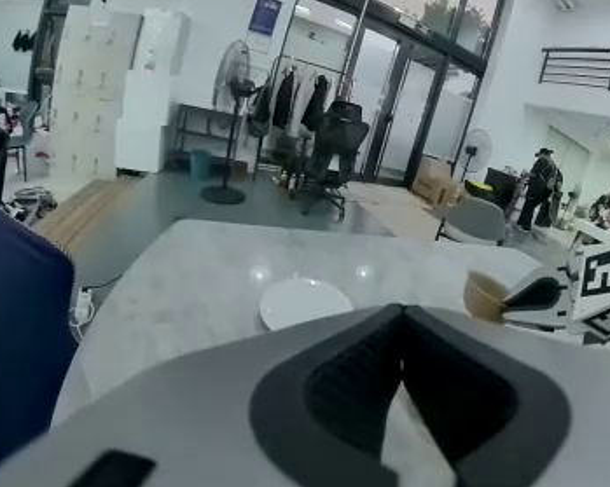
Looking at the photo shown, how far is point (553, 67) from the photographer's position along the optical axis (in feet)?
8.958

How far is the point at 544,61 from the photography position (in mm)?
2873

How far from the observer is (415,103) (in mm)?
3563

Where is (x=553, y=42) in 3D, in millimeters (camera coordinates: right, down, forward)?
(4589, -3821, 2596)

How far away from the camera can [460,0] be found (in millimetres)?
2649

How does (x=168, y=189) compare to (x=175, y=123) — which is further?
(x=175, y=123)

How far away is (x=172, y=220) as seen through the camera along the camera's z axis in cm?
210.8

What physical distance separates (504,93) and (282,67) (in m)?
3.898

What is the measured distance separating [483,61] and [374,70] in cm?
220.5

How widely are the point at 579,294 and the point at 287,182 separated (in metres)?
3.048

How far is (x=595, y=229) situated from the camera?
1.229 m

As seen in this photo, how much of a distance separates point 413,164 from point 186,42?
3.720m

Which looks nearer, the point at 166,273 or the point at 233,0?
the point at 166,273

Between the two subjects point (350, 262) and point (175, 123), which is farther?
point (175, 123)

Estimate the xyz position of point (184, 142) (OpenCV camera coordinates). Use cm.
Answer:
(-147.8, -111.2, 305.8)

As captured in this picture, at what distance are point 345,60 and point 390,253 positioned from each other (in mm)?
3507

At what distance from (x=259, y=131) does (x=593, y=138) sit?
6584 mm

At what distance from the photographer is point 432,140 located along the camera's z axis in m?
3.909

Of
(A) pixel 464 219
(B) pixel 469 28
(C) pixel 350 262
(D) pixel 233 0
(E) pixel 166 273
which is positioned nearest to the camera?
(E) pixel 166 273

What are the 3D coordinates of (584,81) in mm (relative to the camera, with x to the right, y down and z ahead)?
(4603, -2626, 2222)

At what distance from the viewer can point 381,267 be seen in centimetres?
63.0

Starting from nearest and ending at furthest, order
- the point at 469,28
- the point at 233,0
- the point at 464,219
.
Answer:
1. the point at 464,219
2. the point at 233,0
3. the point at 469,28

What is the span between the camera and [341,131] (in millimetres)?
2264
